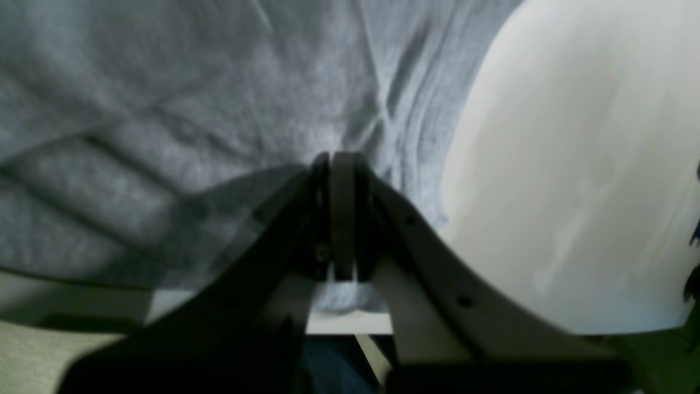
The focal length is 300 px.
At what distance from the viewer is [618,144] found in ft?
0.764

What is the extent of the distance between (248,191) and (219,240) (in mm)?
22

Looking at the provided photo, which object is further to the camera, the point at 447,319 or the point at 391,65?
the point at 391,65

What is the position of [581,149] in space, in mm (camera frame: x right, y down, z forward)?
(164, -35, 212)

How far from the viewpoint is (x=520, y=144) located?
0.181 metres

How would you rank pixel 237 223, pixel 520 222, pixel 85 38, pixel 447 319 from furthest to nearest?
pixel 520 222
pixel 237 223
pixel 85 38
pixel 447 319

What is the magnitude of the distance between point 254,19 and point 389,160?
77 millimetres

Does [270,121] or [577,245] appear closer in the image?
[270,121]

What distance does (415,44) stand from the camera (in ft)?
0.427

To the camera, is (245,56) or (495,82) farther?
(495,82)

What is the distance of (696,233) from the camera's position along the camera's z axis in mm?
380

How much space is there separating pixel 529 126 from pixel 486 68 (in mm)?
52

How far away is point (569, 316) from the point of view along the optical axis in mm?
293

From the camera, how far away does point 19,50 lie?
8.1 cm

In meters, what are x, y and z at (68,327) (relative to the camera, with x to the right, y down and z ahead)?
(-0.099, 0.045, 0.103)

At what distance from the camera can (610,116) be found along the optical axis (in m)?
0.216

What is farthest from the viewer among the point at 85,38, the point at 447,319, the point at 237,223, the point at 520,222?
the point at 520,222

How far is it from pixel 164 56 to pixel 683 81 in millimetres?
385

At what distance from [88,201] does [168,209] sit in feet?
0.074

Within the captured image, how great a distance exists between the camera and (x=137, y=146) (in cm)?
9.7

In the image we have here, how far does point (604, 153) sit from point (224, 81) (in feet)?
0.882

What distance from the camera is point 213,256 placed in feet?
0.388

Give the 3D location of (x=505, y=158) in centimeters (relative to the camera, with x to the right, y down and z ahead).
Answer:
(9.2, -2.4, 17.8)
